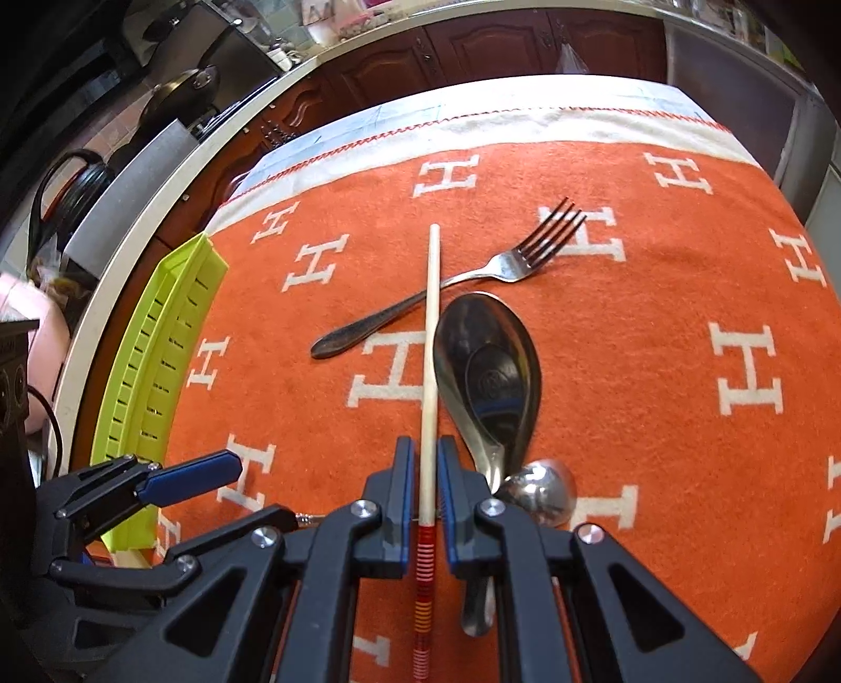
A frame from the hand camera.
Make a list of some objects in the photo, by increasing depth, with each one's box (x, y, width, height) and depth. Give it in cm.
1. small metal spoon: [495, 459, 82, 68], 10.3 cm
2. large metal spoon: [434, 292, 107, 344], 11.1 cm
3. metal fork: [311, 197, 273, 162], 15.1 cm

